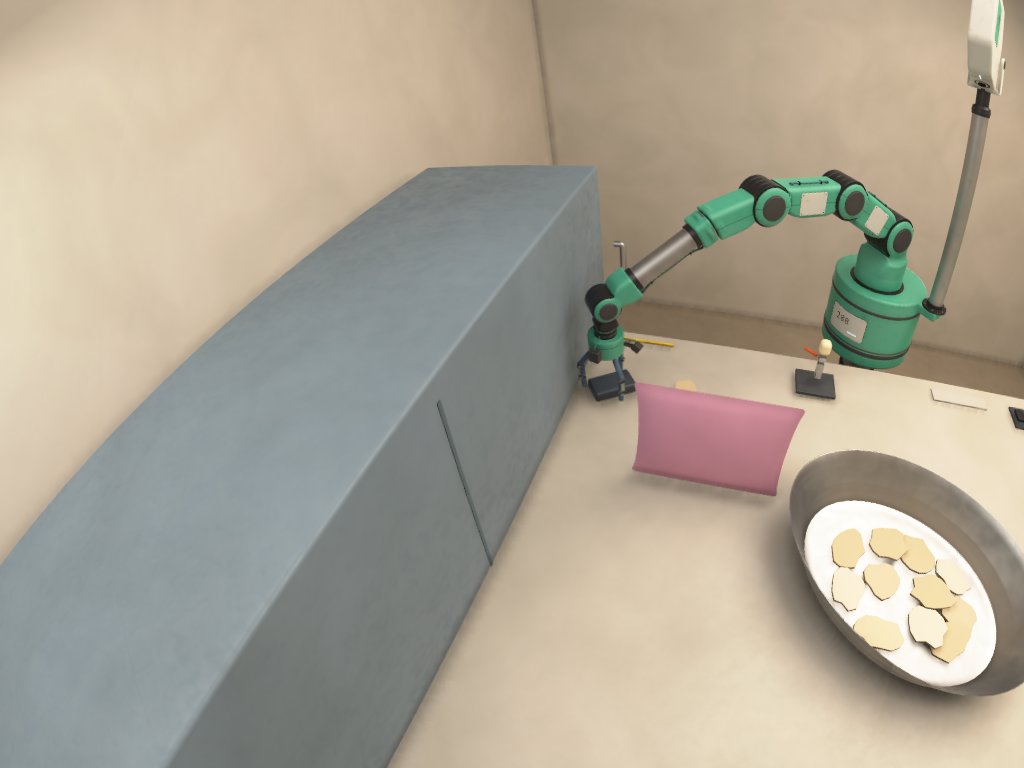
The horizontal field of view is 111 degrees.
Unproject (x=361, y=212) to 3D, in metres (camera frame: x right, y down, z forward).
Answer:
(-0.460, -0.525, 1.521)

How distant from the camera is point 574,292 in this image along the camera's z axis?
4.734 ft

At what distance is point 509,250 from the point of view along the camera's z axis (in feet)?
3.640

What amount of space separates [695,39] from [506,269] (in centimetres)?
204.5

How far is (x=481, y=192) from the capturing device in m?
1.418

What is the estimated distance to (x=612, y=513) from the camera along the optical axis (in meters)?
1.243

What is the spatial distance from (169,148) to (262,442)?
0.693 m

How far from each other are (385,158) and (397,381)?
3.493 feet

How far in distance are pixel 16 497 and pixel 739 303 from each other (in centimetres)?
337.7

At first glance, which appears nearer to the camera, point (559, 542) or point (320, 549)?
point (320, 549)

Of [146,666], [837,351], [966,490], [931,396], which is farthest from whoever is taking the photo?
[837,351]

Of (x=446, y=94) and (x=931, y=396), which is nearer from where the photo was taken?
(x=931, y=396)

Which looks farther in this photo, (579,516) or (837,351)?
(837,351)

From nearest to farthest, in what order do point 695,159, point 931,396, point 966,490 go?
point 966,490 → point 931,396 → point 695,159

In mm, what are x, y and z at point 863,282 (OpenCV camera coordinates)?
(1121, -324, 1414)

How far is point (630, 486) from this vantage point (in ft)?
4.251

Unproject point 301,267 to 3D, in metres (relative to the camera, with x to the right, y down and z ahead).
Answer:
(-0.522, -0.289, 1.224)

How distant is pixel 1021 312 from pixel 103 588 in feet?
13.240

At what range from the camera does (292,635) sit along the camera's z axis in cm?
57.8

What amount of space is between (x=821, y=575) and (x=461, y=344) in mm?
934

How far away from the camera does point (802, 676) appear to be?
0.847 metres

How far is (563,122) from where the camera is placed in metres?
2.713

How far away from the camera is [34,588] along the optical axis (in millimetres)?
559
